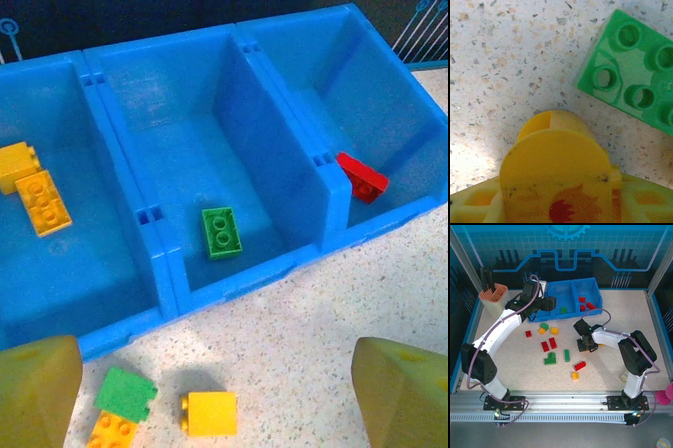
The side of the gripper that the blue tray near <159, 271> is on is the left.
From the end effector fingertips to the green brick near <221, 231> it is 270 mm.
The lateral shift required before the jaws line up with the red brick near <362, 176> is 162 mm right.
